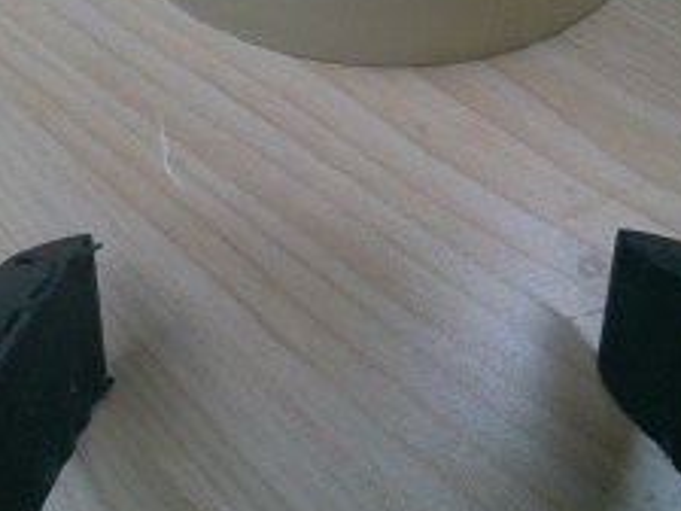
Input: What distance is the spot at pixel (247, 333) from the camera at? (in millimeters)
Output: About 104mm from the camera.
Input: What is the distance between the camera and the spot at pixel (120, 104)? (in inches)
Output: Around 4.9in.
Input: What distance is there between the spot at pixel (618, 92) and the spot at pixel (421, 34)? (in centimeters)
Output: 4.1cm or so.
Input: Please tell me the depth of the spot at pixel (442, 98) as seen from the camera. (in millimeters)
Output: 128mm or so.
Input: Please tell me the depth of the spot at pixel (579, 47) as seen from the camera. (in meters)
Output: The depth is 0.136m.
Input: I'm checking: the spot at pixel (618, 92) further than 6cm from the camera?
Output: Yes
